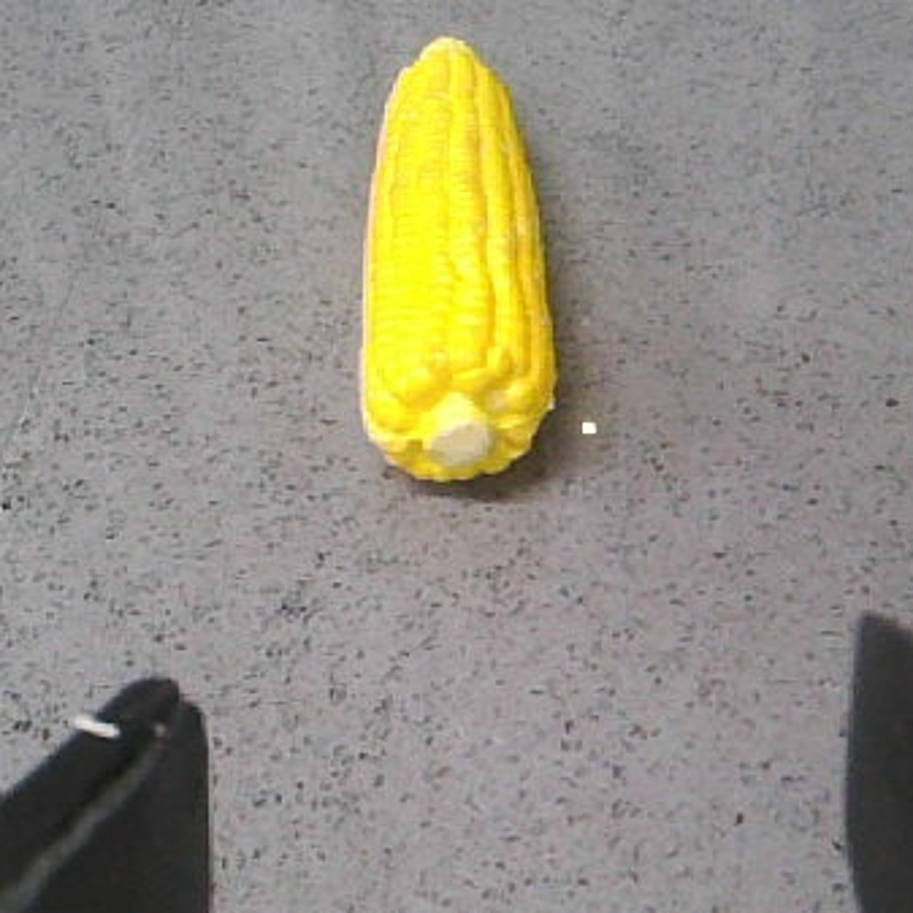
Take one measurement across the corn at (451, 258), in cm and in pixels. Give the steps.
Physical span ≈ 4.6 cm
Opposite edges: (367, 258), (543, 258)
Span in the image = 543 - 367 = 176 px
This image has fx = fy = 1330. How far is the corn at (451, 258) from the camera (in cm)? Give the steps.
Distance = focal length * physical span / span in the image = 1330 * 4.6 / 176 = 34.8 cm
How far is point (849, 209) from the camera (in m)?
0.421
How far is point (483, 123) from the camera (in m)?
0.387
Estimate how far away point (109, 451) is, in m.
0.355
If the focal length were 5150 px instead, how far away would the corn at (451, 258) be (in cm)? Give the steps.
Distance = focal length * physical span / span in the image = 5150 * 4.6 / 176 = 134.6 cm
